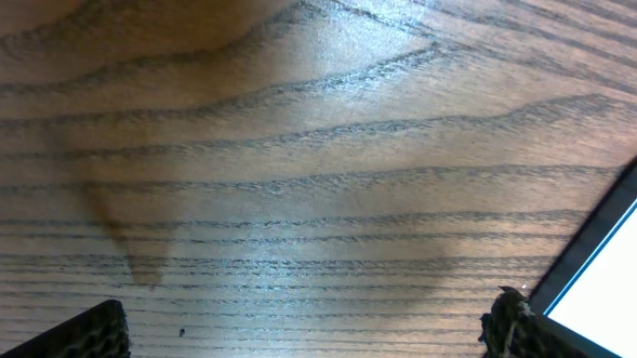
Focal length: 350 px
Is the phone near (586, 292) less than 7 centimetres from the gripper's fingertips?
no
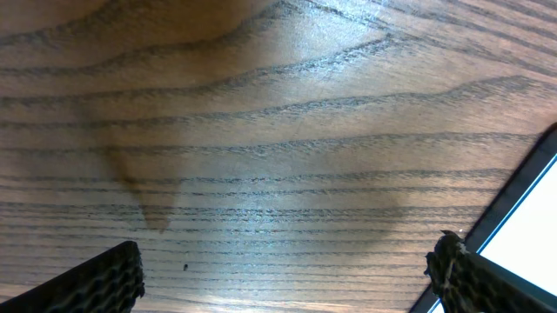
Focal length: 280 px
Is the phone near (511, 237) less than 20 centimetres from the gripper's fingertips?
yes
